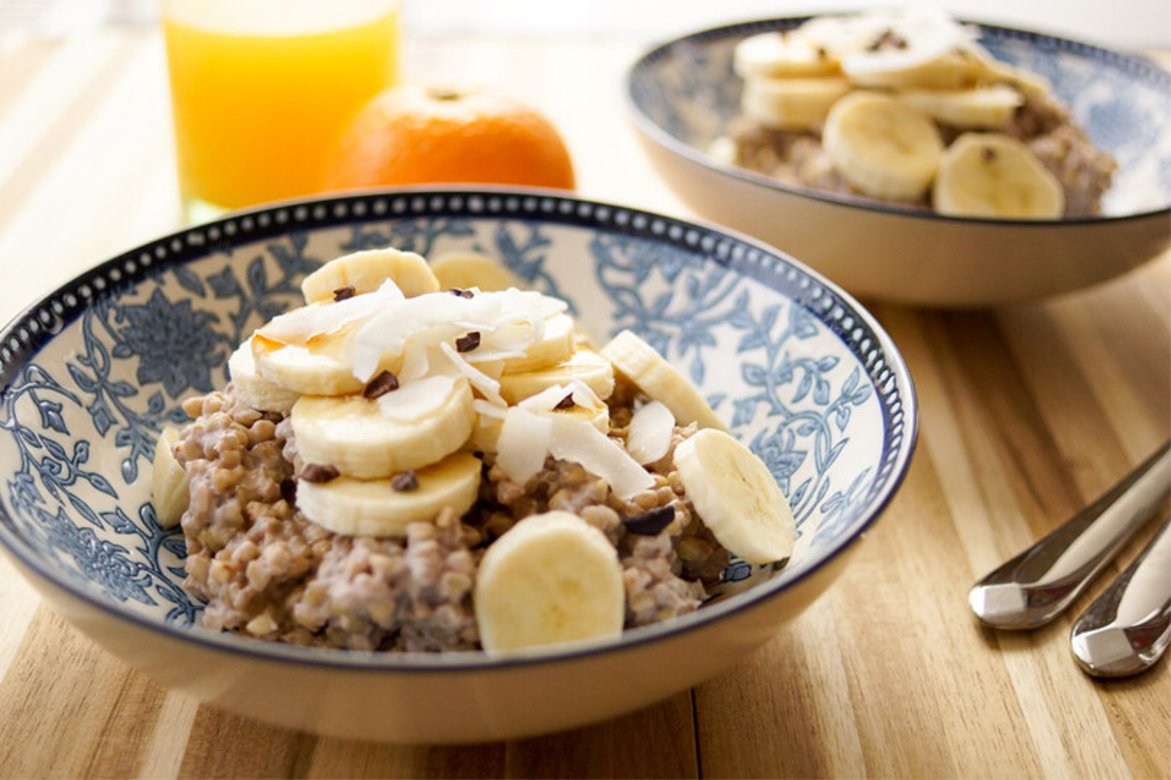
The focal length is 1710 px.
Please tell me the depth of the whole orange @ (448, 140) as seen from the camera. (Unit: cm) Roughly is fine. 47
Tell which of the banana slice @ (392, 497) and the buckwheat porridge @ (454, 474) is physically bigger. buckwheat porridge
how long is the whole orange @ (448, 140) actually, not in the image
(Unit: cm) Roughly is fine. 6
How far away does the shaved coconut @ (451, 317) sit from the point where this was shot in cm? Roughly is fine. 34
